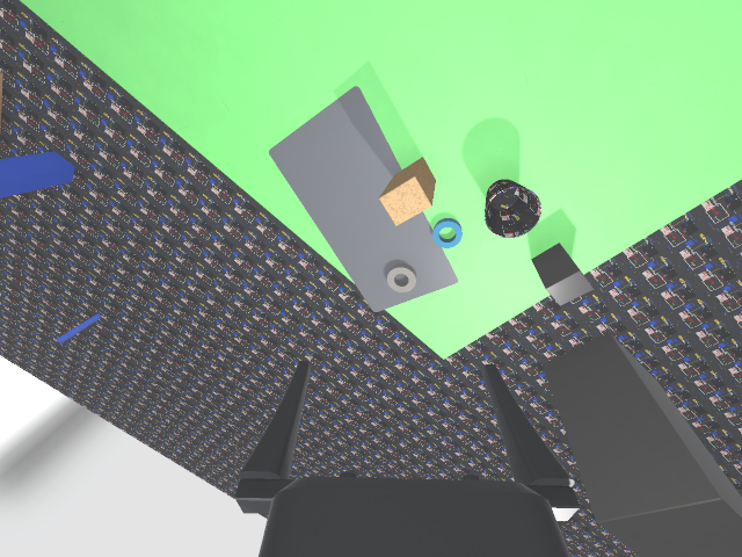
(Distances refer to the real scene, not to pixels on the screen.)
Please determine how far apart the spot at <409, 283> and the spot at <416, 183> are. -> about 28.2 cm
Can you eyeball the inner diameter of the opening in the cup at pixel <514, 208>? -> about 7.7 cm
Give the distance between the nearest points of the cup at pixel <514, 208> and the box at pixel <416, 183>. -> about 8.1 cm
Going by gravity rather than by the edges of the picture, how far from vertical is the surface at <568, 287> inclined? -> about 90°
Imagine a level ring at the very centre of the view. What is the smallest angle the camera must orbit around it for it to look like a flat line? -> about 57°
